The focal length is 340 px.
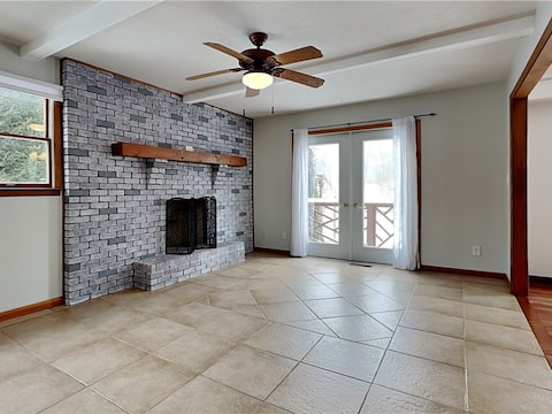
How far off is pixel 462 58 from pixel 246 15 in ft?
7.49

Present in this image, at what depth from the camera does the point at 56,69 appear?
319cm

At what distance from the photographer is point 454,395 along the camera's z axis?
1.95m

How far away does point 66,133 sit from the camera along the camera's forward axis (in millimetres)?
3223

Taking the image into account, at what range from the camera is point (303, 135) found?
5.62 metres

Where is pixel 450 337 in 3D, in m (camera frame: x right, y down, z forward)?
(1.30, 0.98, 2.69)

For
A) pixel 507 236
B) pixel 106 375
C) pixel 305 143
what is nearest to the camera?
pixel 106 375

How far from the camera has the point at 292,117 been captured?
5.80 meters

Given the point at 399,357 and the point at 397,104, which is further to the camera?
the point at 397,104

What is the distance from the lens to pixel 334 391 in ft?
6.38

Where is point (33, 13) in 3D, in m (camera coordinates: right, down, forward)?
(-1.79, -1.44, 2.40)

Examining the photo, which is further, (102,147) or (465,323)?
(102,147)

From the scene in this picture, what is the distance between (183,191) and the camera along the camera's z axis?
4678mm

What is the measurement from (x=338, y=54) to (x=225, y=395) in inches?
119

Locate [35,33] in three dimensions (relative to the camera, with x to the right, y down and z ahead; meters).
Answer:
(-2.01, -1.44, 2.70)

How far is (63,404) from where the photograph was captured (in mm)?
1726

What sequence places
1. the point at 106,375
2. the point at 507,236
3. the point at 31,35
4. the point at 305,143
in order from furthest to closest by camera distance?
1. the point at 305,143
2. the point at 507,236
3. the point at 31,35
4. the point at 106,375

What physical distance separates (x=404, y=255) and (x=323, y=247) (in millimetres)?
1266

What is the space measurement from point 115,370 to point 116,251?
1.89 meters

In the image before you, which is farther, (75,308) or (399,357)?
(75,308)

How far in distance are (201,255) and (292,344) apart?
7.54ft

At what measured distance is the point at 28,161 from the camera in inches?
121

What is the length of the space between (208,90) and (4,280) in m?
3.05
